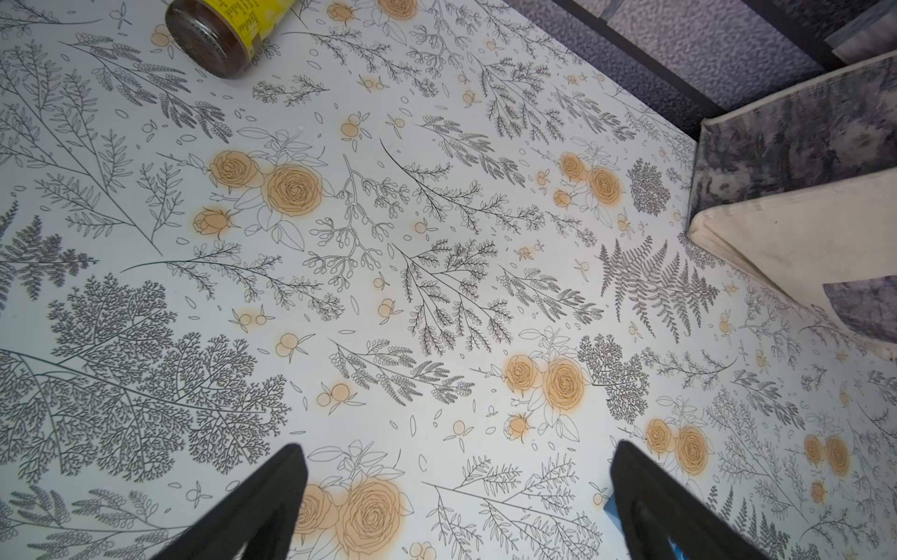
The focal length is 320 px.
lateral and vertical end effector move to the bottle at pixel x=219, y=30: 15 centimeters left; 13 centimeters up
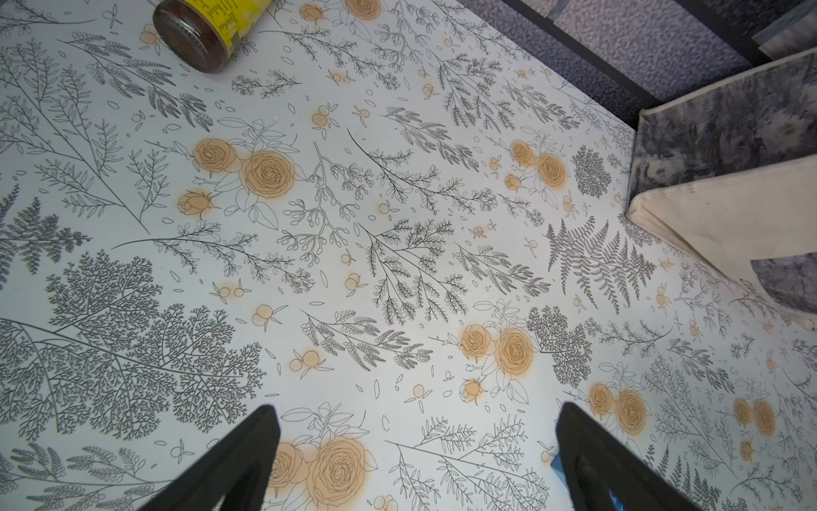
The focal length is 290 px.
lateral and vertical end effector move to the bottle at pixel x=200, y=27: 15 centimeters left; 13 centimeters up
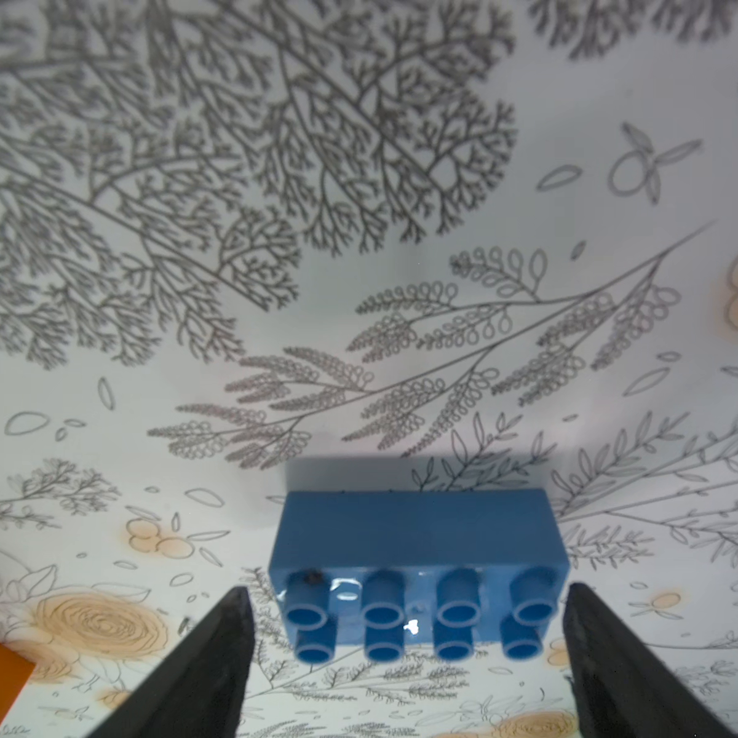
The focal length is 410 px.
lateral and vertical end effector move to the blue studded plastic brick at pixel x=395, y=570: 0 centimeters left; 2 centimeters up
